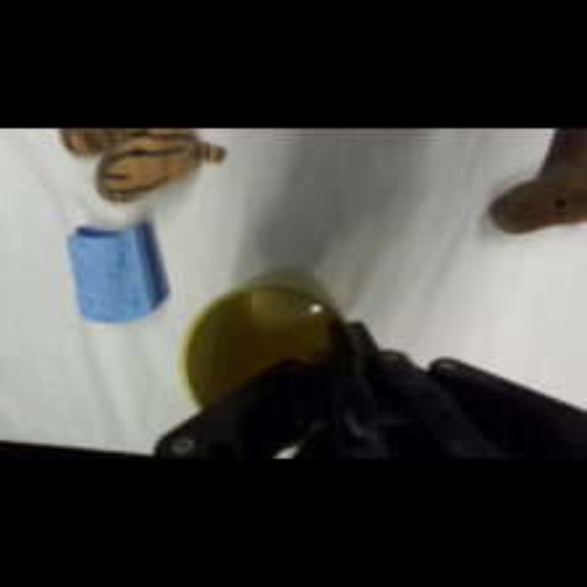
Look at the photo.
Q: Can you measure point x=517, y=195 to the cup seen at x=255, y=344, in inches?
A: The distance is about 9.4 in.
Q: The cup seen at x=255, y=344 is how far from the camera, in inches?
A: It's roughly 7.9 in from the lens.
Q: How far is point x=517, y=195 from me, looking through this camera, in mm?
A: Somewhere near 253 mm.
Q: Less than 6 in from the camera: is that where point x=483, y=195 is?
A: no
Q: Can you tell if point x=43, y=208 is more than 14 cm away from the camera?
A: yes
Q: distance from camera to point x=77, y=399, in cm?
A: Somewhere near 32.8 cm.
